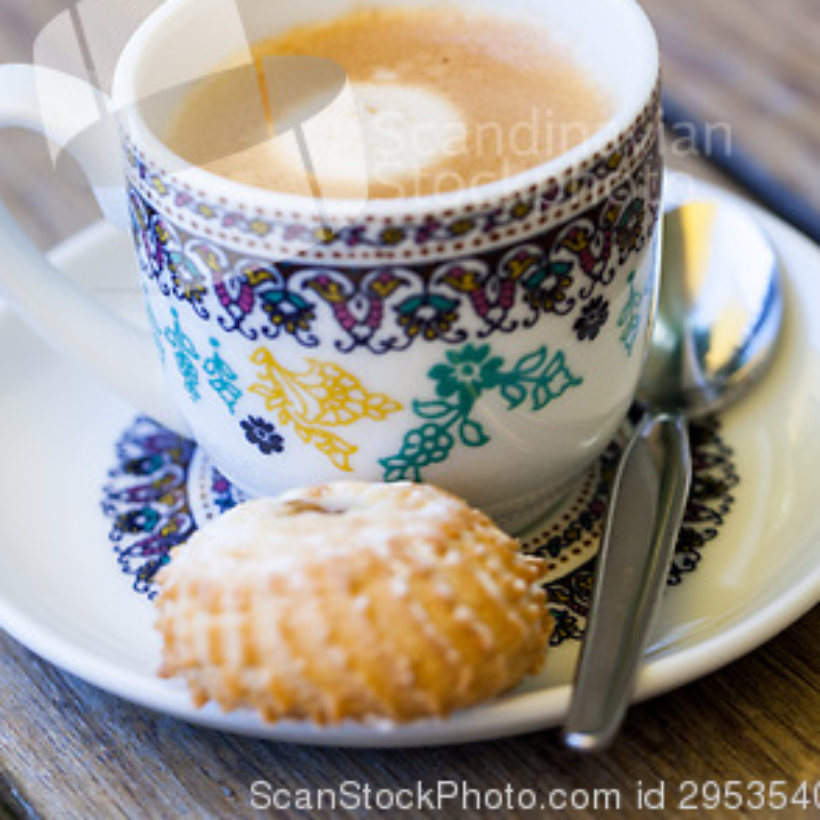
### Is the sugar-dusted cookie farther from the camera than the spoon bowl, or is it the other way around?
spoon bowl

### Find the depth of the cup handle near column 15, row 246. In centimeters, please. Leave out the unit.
33.0

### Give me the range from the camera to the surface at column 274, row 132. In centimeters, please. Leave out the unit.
33.2

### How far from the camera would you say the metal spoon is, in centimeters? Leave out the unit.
32.3

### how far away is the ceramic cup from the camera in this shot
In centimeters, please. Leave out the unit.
29.3

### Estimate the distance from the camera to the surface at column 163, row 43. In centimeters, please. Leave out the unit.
32.5

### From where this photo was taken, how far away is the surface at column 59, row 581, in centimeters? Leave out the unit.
31.5

